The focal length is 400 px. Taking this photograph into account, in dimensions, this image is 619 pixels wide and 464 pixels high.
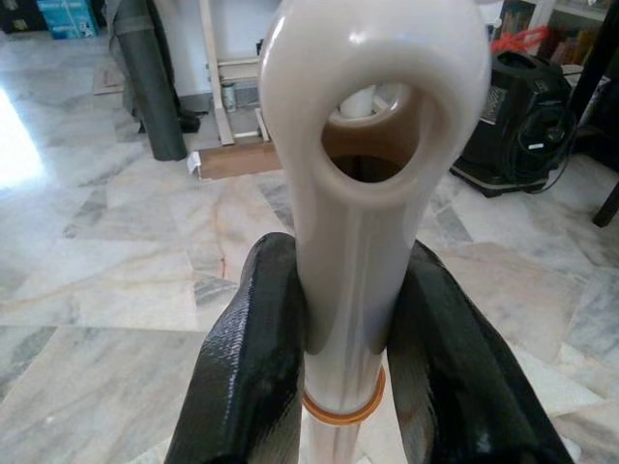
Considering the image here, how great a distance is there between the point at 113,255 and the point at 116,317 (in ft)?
0.735

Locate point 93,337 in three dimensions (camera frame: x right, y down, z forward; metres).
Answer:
(-0.520, 0.248, 0.915)

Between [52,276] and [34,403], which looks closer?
[34,403]

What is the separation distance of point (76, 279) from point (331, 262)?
1.171 m

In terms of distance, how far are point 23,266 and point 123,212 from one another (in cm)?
30.2

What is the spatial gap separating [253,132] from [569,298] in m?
1.171

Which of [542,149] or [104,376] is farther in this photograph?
[542,149]

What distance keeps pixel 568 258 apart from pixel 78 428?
1299 millimetres

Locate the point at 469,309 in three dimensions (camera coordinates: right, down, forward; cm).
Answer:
(2.7, 1.4, 6.9)

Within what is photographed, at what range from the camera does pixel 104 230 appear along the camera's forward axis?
1.187 meters

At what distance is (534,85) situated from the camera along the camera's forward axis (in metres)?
1.144

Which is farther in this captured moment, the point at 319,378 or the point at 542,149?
the point at 542,149

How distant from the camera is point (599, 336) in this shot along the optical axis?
3.107 feet

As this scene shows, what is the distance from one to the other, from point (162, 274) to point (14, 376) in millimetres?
376

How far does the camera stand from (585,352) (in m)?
0.915

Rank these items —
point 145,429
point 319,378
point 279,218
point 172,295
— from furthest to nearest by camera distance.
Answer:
point 279,218 > point 172,295 > point 145,429 > point 319,378

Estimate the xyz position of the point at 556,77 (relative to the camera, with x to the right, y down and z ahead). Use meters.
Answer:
(0.718, -0.460, 1.171)

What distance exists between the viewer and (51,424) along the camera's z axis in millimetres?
779

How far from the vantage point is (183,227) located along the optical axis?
1200 millimetres

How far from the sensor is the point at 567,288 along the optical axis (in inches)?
41.64

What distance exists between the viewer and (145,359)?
34.61 inches

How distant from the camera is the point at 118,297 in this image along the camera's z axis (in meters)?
1.003

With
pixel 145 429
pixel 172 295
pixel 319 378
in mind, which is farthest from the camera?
pixel 172 295
